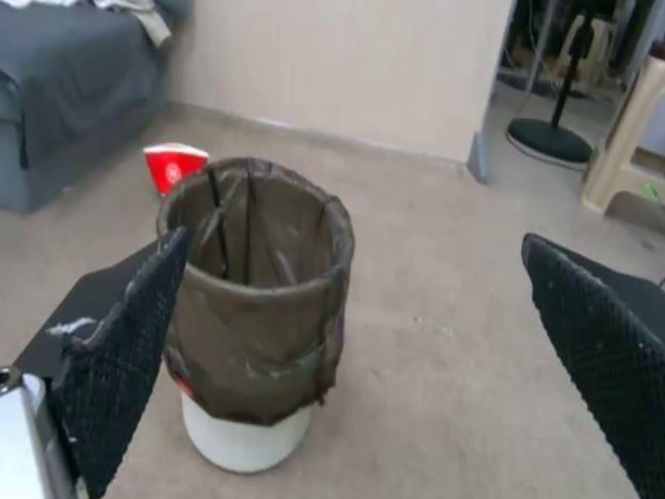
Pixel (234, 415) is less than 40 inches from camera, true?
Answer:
Yes
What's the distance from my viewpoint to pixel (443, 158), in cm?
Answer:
161.0 centimeters
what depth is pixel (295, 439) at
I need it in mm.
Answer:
571 millimeters
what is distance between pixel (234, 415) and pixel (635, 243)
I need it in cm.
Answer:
143.4 centimeters
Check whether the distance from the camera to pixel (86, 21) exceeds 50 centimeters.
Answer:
Yes
